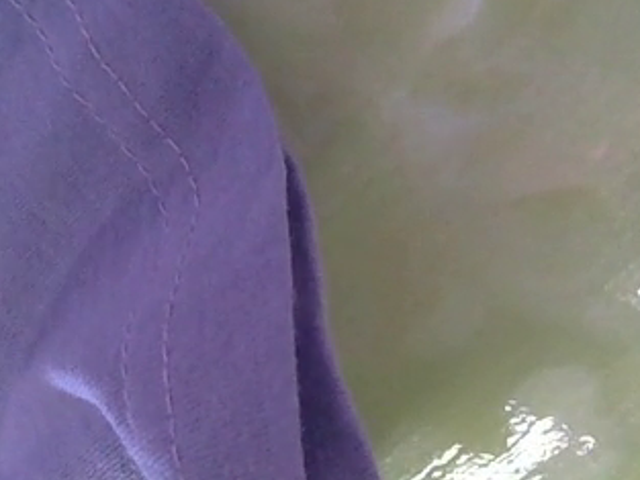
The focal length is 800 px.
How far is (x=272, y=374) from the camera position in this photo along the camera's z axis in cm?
9.0

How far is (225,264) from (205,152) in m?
0.02

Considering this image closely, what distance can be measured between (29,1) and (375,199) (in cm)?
5.3

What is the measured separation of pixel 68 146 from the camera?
0.11 metres

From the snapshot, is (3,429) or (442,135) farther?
(3,429)

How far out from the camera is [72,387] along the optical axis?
116 millimetres

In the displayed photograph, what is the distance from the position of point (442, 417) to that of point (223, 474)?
4.1cm

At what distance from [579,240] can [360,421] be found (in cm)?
4.0

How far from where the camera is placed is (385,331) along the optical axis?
113mm

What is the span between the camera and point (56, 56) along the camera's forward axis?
4.33 inches

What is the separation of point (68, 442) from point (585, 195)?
8.3 centimetres

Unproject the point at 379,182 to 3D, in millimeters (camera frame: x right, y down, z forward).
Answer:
(8, -7, 108)

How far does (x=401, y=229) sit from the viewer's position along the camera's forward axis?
109mm

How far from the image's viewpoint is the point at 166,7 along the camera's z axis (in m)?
0.10

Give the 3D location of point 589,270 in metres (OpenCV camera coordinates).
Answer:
(0.035, 0.004, 0.107)

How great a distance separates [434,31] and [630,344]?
49 millimetres

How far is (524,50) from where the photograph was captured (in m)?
0.10

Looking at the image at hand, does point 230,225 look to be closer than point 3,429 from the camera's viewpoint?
Yes

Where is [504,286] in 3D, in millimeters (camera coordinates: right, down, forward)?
(25, 7, 109)

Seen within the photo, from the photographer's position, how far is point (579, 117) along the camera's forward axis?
0.10 meters
